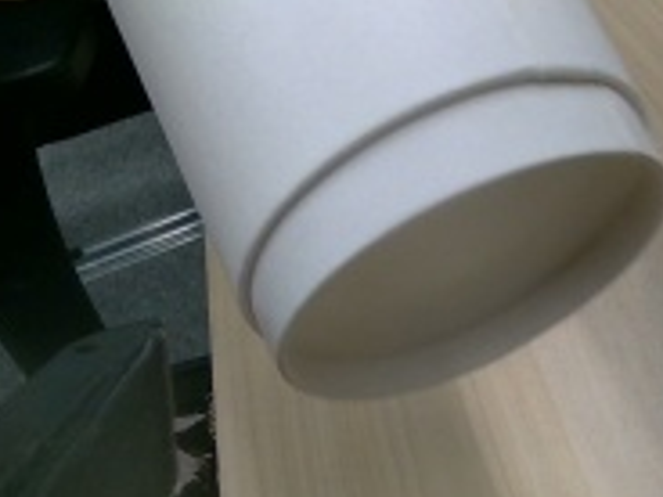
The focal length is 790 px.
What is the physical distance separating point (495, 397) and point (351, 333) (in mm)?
144

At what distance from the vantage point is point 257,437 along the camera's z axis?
0.260m

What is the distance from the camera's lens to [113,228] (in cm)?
154.0

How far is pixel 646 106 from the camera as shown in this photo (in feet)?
1.008

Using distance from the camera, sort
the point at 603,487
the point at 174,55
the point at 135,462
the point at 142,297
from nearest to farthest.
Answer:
the point at 135,462, the point at 174,55, the point at 603,487, the point at 142,297

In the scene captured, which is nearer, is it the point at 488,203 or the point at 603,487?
the point at 488,203

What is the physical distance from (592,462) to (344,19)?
0.538 ft

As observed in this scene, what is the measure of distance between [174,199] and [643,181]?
147.2 cm

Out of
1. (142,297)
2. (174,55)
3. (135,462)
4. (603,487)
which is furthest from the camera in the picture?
(142,297)

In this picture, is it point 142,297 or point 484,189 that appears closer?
point 484,189

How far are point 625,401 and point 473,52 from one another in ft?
0.541

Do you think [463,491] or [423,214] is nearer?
[423,214]

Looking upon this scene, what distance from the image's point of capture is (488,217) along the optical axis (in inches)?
3.70

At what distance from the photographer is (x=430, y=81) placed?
0.292 feet

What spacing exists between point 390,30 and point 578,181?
0.094ft

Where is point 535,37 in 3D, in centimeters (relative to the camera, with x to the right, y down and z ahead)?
(2.4, -2.4, 9.1)

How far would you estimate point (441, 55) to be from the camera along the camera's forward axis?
89 millimetres

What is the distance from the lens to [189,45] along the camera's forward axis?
107mm

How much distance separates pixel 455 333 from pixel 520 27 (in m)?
0.050

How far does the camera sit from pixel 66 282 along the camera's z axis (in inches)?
19.27

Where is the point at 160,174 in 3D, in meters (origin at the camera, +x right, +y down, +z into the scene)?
(-0.334, -0.143, 1.611)

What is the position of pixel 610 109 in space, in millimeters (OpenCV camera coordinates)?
(34, -17, 94)

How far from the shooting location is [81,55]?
0.398 meters
